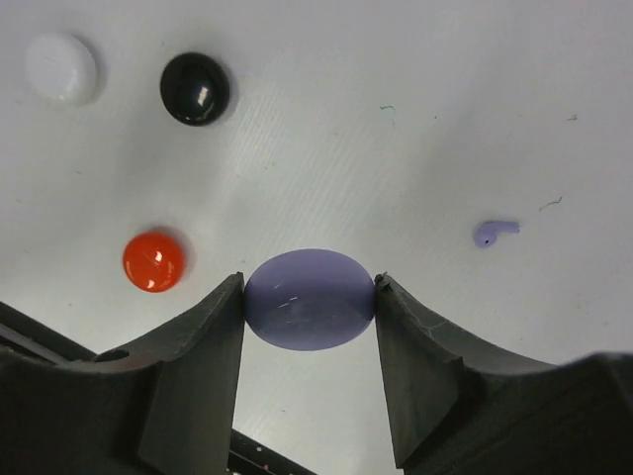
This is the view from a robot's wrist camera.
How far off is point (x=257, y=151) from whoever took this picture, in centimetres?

28.7 centimetres or so.

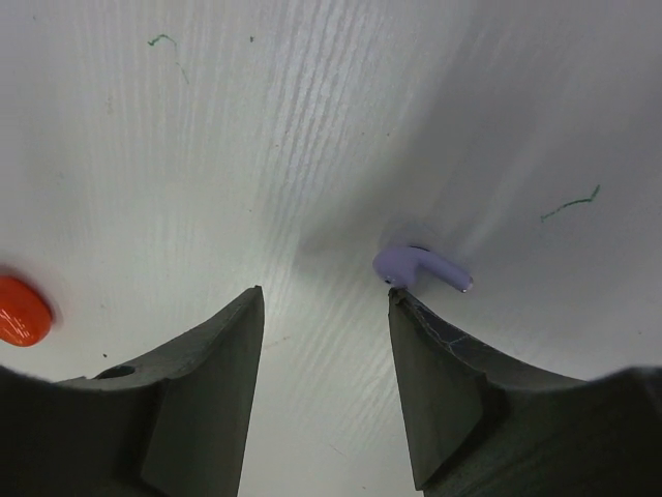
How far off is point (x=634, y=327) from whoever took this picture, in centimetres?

12.5 centimetres or so.

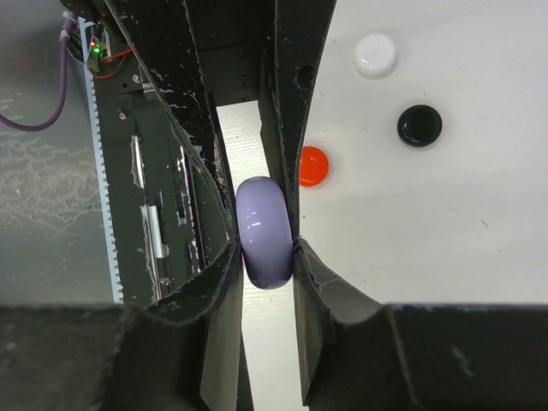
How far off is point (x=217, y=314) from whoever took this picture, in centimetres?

7.0 centimetres or so.

